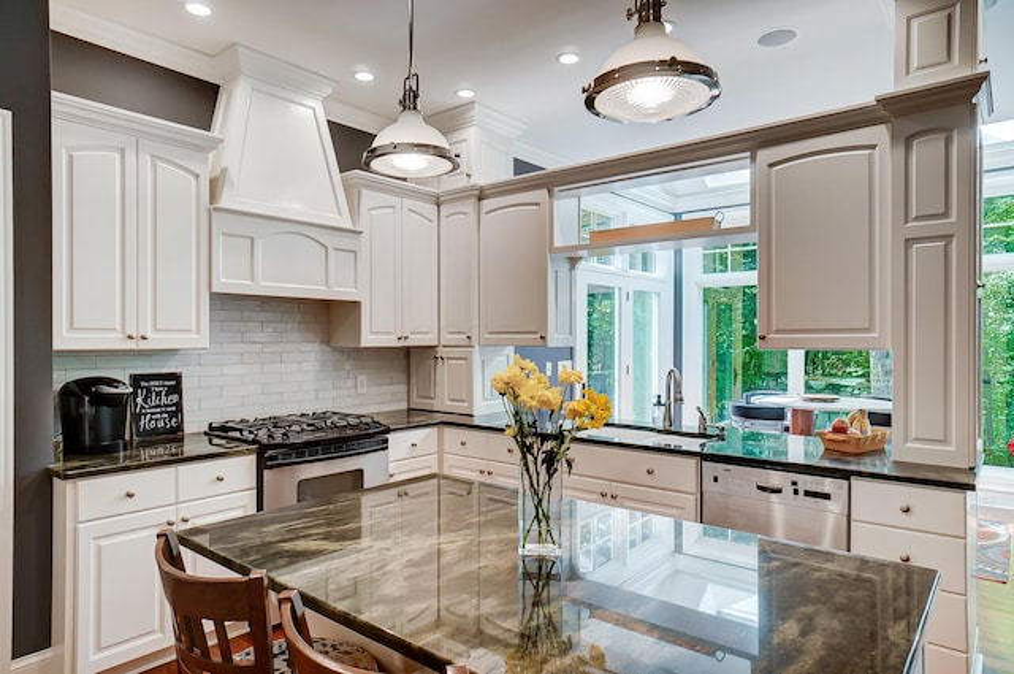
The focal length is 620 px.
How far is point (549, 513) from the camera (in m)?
1.572
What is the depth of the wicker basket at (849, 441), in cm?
284.2
